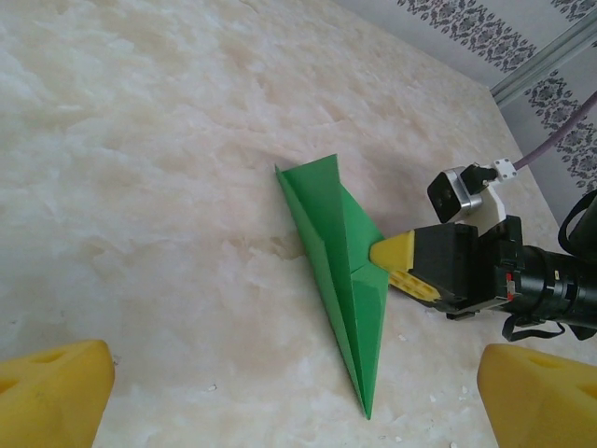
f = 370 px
When you look at this picture and think about how far things are from the camera, which would you say is nearer, the spot at x=52, y=358 or the plane at x=340, y=271?
The spot at x=52, y=358.

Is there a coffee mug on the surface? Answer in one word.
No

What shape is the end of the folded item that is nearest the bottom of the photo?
a sharp point

Say the depth of the spot at x=155, y=54. Measure in mm.
318 mm.

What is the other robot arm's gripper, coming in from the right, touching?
a green paper plane

Estimate the camera's range to the spot at x=159, y=403. Measure in mm.
203 mm.

When you look at this picture and think about how far things are from the camera, which would you say is nearer, the spot at x=173, y=197 or the spot at x=19, y=314?
The spot at x=19, y=314.

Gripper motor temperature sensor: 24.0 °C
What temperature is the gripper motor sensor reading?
24.0 °C

